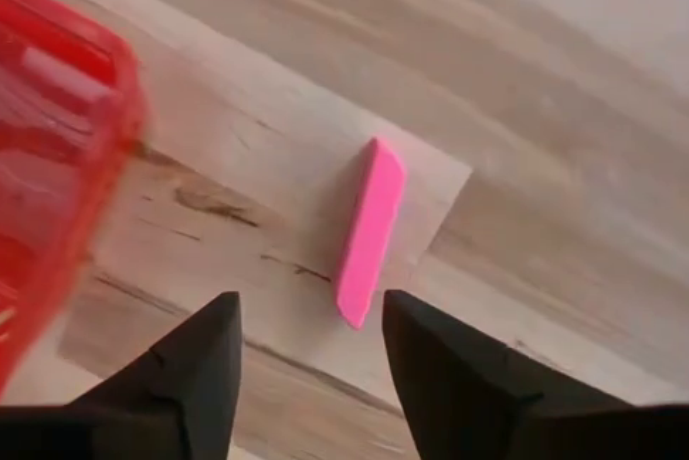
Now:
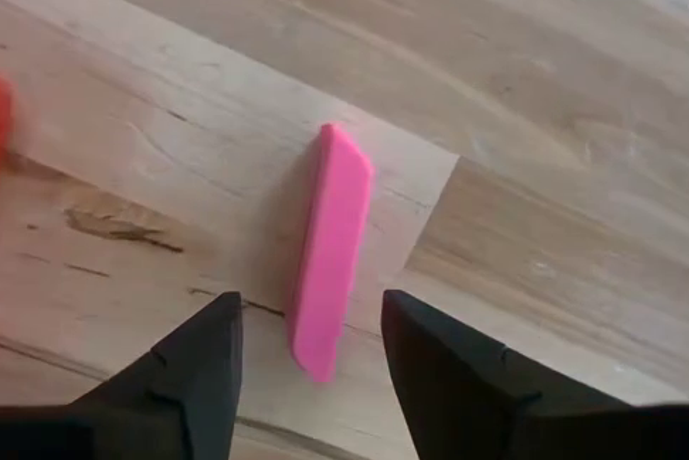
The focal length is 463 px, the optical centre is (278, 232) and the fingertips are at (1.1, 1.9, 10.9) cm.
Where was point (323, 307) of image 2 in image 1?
[360, 277]
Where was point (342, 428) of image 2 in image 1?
[373, 375]
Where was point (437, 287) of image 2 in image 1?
[452, 269]
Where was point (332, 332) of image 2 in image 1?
[366, 297]
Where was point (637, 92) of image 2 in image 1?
[620, 129]
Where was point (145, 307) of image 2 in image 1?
[226, 266]
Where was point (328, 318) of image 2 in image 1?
[363, 286]
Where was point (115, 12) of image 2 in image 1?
[220, 43]
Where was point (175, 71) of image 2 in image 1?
[262, 90]
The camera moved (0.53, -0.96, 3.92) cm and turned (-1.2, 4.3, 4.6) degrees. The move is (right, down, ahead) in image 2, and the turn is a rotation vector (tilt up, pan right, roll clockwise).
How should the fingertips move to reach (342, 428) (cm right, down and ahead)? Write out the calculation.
Same point in image 1: (373, 375)
Lens distortion: small
Without the rotation = (373, 375) rotated by (1.2, -4.3, -4.6) degrees = (347, 356)
Shift in y = 356 - 428 = -72 px
Pixels from centre = 356 - 232 = 124 px
Depth = (focal length · move down - pixels from centre · move ahead) / shift = (463 · (-0.96) - 124 · 3.92) / (-72) = (-444.48 - 486.08) / (-72) = -930.56 / (-72) = 12.9 cm
Right of the camera = (x - centre x) · depth / focal length = (342 - 278) · 12.9 / 463 = 1.8 cm
Down from the camera = (y - centre y) · depth / focal length = (428 - 232) · 12.9 / 463 = 5.5 cm
From the fingertips = (right, down, depth) - fingertips = (1.8, 5.5, 12.9) - (1.1, 1.9, 10.9) = (0.7, 3.6, 2.0) cm
Would closing now pinch that exact spot? no
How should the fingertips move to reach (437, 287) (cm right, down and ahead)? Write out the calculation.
Same point in image 1: (452, 269)
Lens distortion: small
Without the rotation = (452, 269) rotated by (1.2, -4.3, -4.6) degrees = (415, 246)
Shift in y = 246 - 287 = -41 px
Pixels from centre = 246 - 232 = 14 px
Depth = (focal length · move down - pixels from centre · move ahead) / shift = (463 · (-0.96) - 14 · 3.92) / (-41) = (-444.48 - 54.88) / (-41) = -499.36 / (-41) = 12.2 cm
Right of the camera = (x - centre x) · depth / focal length = (437 - 278) · 12.2 / 463 = 4.2 cm
Down from the camera = (y - centre y) · depth / focal length = (287 - 232) · 12.2 / 463 = 1.4 cm
From the fingertips = (right, down, depth) - fingertips = (4.2, 1.4, 12.2) - (1.1, 1.9, 10.9) = (3.1, -0.5, 1.3) cm
Would closing now pinch that exact spot? maybe
